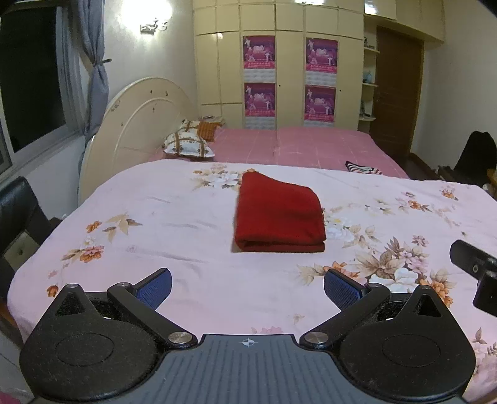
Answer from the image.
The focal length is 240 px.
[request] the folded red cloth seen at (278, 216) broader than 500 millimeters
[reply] no
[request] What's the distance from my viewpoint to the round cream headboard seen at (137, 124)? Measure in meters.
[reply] about 1.502 meters
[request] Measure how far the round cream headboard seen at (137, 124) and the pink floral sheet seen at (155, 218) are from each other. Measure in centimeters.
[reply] about 123.0 centimeters
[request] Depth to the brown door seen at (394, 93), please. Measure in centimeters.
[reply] about 260.5 centimeters
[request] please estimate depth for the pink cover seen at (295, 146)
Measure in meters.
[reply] about 1.710 meters
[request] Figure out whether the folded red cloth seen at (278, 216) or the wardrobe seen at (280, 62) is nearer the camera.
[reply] the folded red cloth
